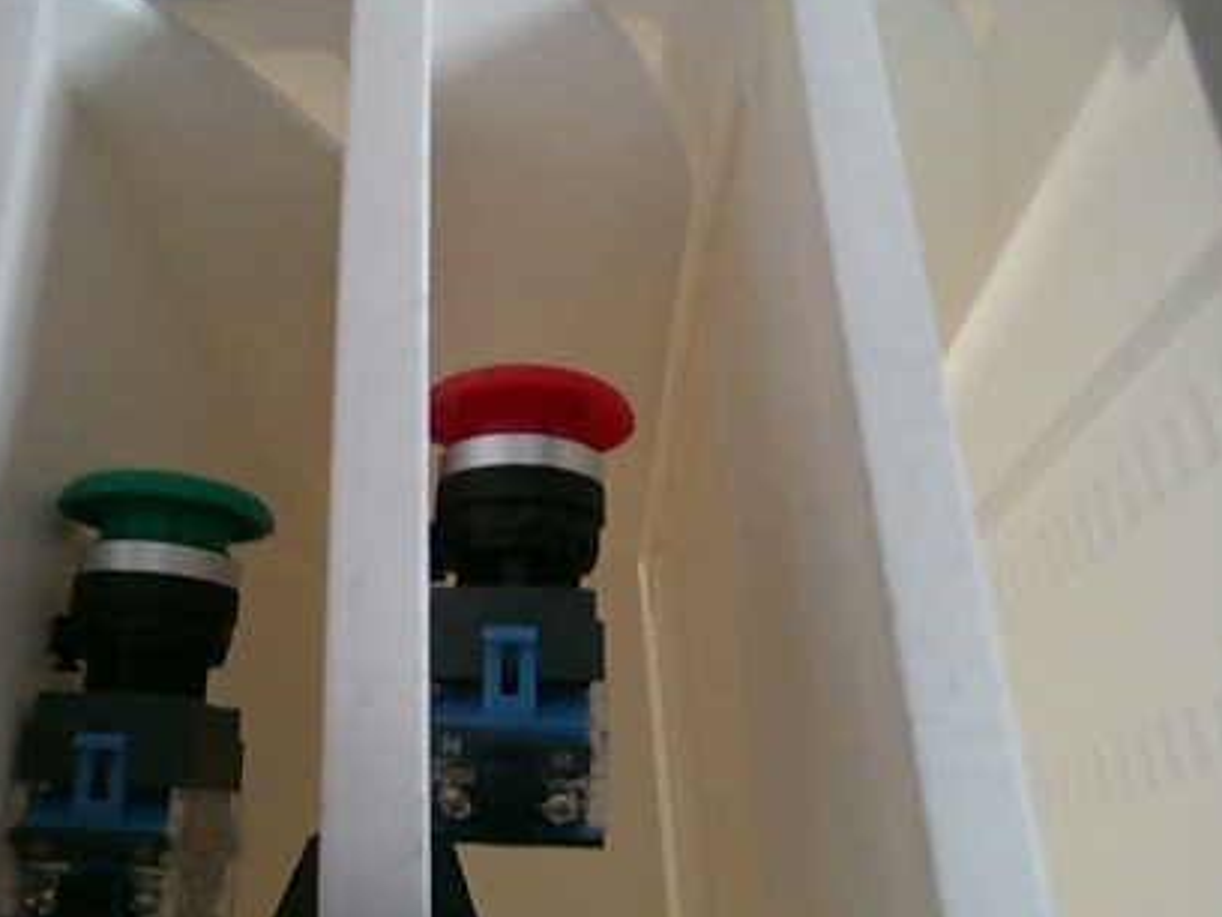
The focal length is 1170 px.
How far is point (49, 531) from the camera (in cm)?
19.8
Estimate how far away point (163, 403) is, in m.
0.26
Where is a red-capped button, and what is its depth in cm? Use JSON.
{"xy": [570, 403], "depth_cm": 19.3}
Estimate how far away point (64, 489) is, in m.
0.20
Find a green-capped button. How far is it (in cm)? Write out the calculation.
Location: (136, 504)
Edges: (61, 495), (269, 521)
Apparent span = sqrt((269 - 61)^2 + (521 - 495)^2) = 210 px
True span ≈ 3.6 cm
Distance from the camera = focal length * true span / apparent span = 1170 * 3.6 / 210 = 20.1 cm
